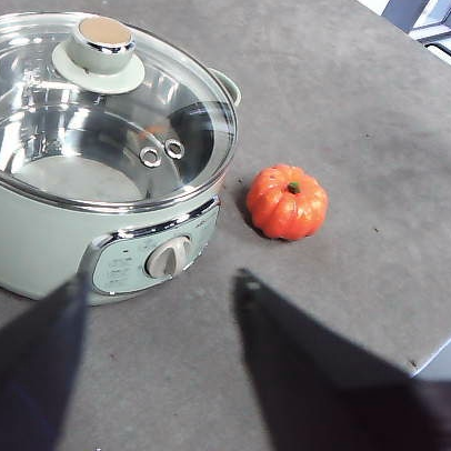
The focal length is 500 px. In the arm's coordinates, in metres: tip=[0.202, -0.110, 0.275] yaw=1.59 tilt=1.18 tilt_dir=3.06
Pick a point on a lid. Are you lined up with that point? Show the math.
Lid: pixel (77, 109)
Spot straight below the gripper: below the image
Error right in the image ≈ -0.042 m
Error up in the image ≈ 0.332 m
Image right, in the arm's axes = (cos(yaw), sin(yaw)) = (cos(1.59), sin(1.59)) = (-0.019, 1.000)
Image up, in the arm's axes = (-sin(yaw), cos(yaw)) = (-1.000, -0.019)
Move = error right × image right + error up × image up = -0.042 × (-0.019, 1.000) + 0.332 × (-1.000, -0.019) = (-0.331, -0.048) m
New position = tip + move = (0.202, -0.110) + (-0.331, -0.048) = (-0.129, -0.158) m
Distance to move = √((-0.331)² + (-0.048)²) = 0.334 m
Lined up (within 0.02 m)? 0.334 ≥ 0.02, so no
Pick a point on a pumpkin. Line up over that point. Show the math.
Pumpkin: pixel (286, 201)
Spot straight below the gripper: below the image
Error right in the image ≈ 0.175 m
Error up in the image ≈ 0.274 m
Image right, in the arm's axes = (cos(yaw), sin(yaw)) = (cos(1.59), sin(1.59)) = (-0.019, 1.000)
Image up, in the arm's axes = (-sin(yaw), cos(yaw)) = (-1.000, -0.019)
Move = error right × image right + error up × image up = 0.175 × (-0.019, 1.000) + 0.274 × (-1.000, -0.019) = (-0.277, 0.170) m
New position = tip + move = (0.202, -0.110) + (-0.277, 0.170) = (-0.075, 0.060) m
Distance to move = √((-0.277)² + 0.170²) = 0.325 m
Already lined up (within 0.02 m)? 0.325 ≥ 0.02, so no
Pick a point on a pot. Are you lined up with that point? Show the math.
Pot: pixel (81, 146)
Spot straight below the gripper: below the image
Error right in the image ≈ -0.033 m
Error up in the image ≈ 0.334 m
Image right, in the arm's axes = (cos(yaw), sin(yaw)) = (cos(1.59), sin(1.59)) = (-0.019, 1.000)
Image up, in the arm's axes = (-sin(yaw), cos(yaw)) = (-1.000, -0.019)
Move = error right × image right + error up × image up = -0.033 × (-0.019, 1.000) + 0.334 × (-1.000, -0.019) = (-0.333, -0.039) m
New position = tip + move = (0.202, -0.110) + (-0.333, -0.039) = (-0.131, -0.149) m
Distance to move = √((-0.333)² + (-0.039)²) = 0.335 m
Lined up (within 0.02 m)? 0.335 ≥ 0.02, so no
